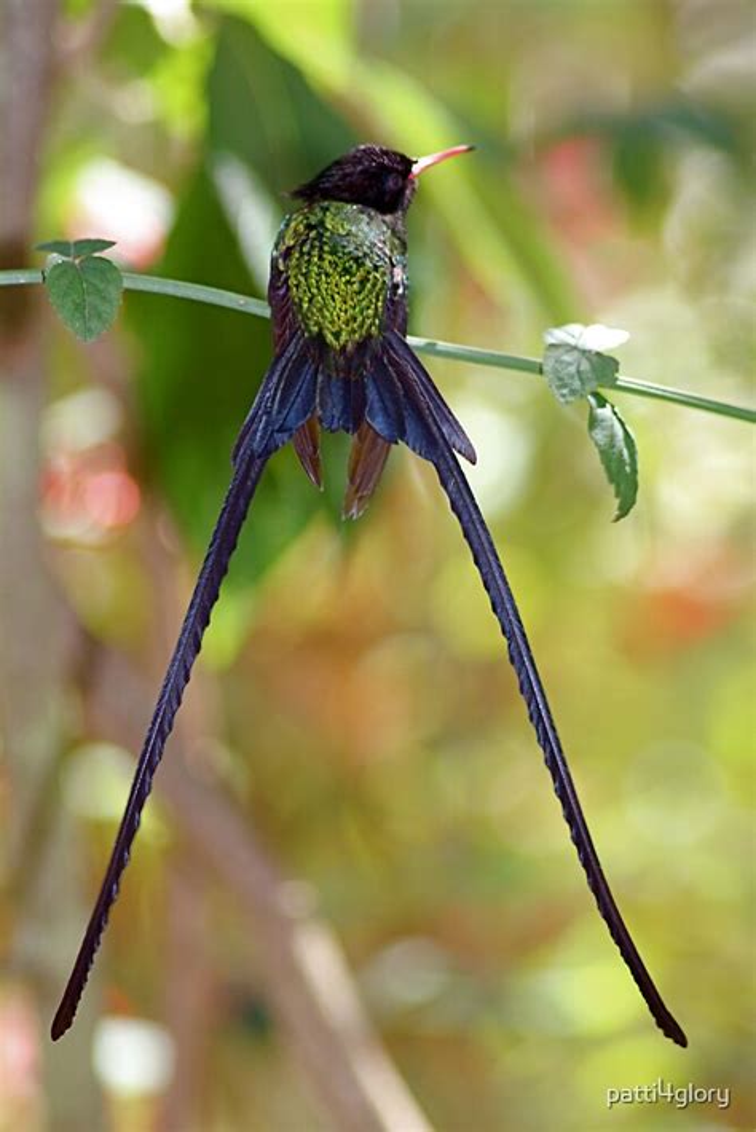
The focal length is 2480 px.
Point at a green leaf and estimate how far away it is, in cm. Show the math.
Position in the image: (614, 452)
Edges: (598, 394), (630, 509)
Apparent span = sqrt((630 - 598)^2 + (509 - 394)^2) = 119 px
Physical span: about 2.3 cm
Distance = focal length * physical span / apparent span = 2480 * 2.3 / 119 = 47.9 cm
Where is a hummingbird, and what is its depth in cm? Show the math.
Position in the image: (377, 413)
Edges: (345, 158), (664, 1032)
Apparent span = sqrt((664 - 345)^2 + (1032 - 158)^2) = 930 px
Physical span: about 17.0 cm
Distance = focal length * physical span / apparent span = 2480 * 17.0 / 930 = 45.3 cm
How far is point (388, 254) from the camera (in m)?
0.480
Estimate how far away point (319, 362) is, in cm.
45.6
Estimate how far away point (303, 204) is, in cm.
49.1
